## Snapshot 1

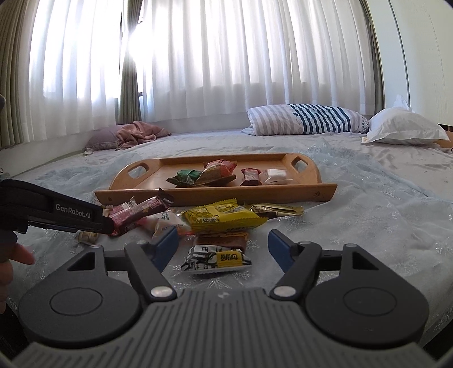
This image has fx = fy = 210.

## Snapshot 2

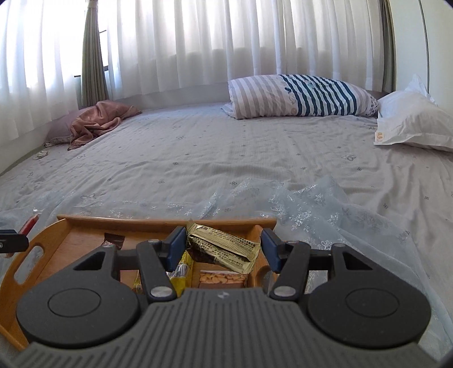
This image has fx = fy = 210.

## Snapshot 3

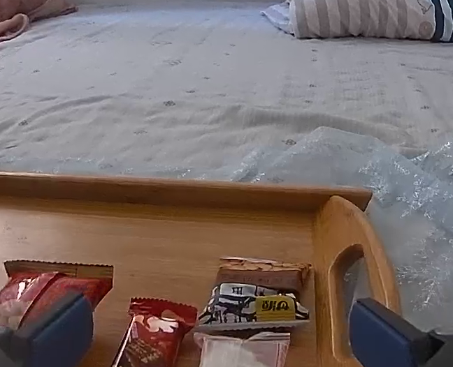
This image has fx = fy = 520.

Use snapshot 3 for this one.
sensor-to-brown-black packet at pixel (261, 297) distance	26.0 cm
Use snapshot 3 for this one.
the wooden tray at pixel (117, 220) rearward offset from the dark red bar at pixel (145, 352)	13.8 cm
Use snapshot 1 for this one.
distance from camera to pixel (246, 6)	144.0 cm
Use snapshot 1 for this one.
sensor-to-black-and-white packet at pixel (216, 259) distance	15.6 cm
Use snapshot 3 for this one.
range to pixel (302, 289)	27.3 cm
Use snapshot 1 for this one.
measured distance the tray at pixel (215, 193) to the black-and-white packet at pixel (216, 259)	14.2 cm
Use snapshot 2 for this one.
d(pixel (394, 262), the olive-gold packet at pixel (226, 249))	23.0 cm
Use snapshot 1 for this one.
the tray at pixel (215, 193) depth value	29.1 cm
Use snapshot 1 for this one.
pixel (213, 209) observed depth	24.8 cm
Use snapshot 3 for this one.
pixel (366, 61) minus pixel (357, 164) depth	45.1 cm
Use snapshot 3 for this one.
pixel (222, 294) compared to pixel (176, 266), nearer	pixel (222, 294)
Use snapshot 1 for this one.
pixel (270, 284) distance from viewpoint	13.9 cm
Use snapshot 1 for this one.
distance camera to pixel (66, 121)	103.5 cm
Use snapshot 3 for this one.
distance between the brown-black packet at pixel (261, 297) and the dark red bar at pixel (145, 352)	6.6 cm
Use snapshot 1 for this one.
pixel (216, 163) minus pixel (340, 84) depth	-119.2 cm
